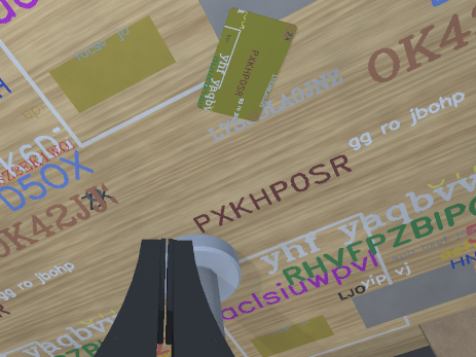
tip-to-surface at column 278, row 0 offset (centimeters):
7.9 to the right / 3.4 up / 22.6 forward
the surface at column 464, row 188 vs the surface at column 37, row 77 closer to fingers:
surface at column 37, row 77
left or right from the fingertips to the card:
right
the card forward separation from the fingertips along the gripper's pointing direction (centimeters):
22.6
